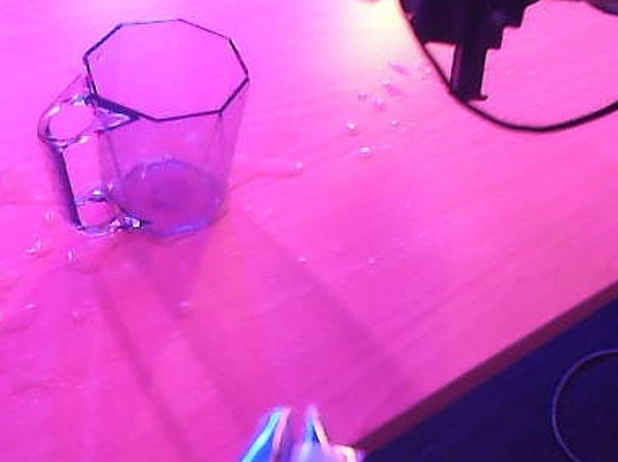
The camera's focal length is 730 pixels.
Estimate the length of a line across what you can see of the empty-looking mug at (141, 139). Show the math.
Real size ≈ 11.9 cm
Edge pixels: (137, 229), (147, 21)
Size in the image = √((147 - 137)² + (229 - 21)²) = 208 px
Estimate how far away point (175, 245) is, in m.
0.427
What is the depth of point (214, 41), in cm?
40.6
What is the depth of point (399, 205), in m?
0.483
